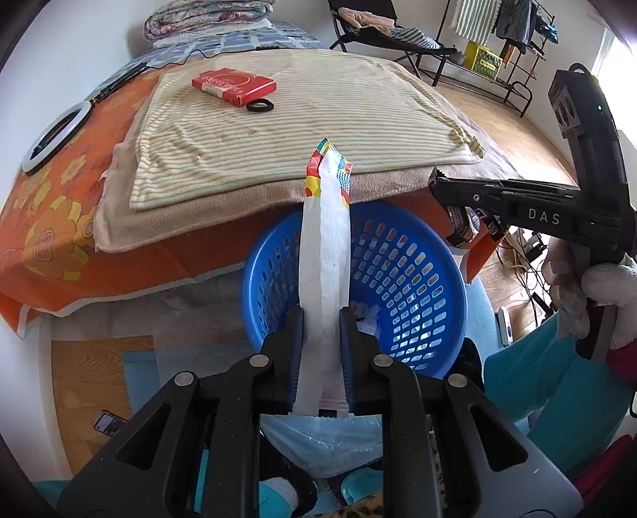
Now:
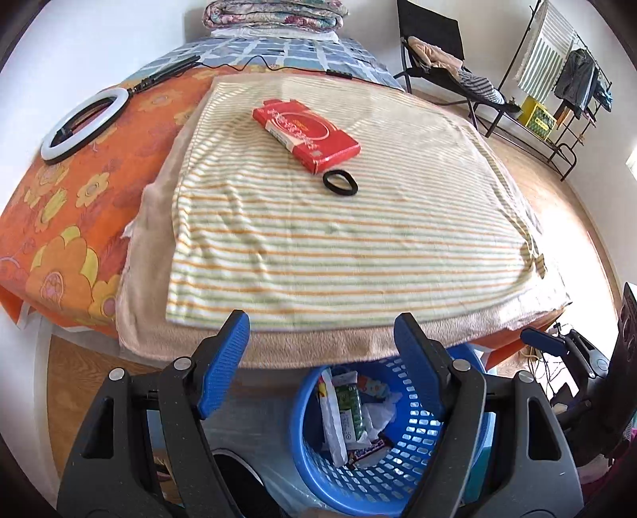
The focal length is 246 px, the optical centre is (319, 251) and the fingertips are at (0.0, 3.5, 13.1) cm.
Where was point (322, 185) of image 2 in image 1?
[246, 110]
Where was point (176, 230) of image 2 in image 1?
[138, 158]
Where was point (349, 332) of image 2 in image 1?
[269, 184]
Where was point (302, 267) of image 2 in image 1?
[231, 155]
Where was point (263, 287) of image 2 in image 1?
[200, 170]
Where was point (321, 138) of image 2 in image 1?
[243, 83]
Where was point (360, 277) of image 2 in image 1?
[278, 153]
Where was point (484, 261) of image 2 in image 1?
[403, 138]
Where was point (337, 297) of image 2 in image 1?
[258, 166]
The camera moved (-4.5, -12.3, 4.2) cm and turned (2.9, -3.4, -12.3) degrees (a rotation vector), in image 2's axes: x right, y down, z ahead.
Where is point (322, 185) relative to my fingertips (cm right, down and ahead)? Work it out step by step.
In image 1: (246, 110)
Lens distortion: too large to triangulate
Estimated depth ≈ 26.2 cm
Right of the camera ≈ 0.4 cm
Down from the camera ≈ -7.2 cm
Offset = (right, down, depth) - fingertips = (0.4, -7.2, 26.2) - (0.0, 3.5, 13.1) = (0.4, -10.7, 13.1) cm
Is that point where the fingertips would close? no
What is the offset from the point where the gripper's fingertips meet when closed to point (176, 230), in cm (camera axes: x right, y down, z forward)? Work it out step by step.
In image 1: (138, 158)
Lens distortion: too large to triangulate
Estimated depth ≈ 19.4 cm
Right of the camera ≈ -12.9 cm
Down from the camera ≈ -1.9 cm
Offset = (right, down, depth) - fingertips = (-12.9, -1.9, 19.4) - (0.0, 3.5, 13.1) = (-12.9, -5.4, 6.3) cm
Is that point where the fingertips would close? no
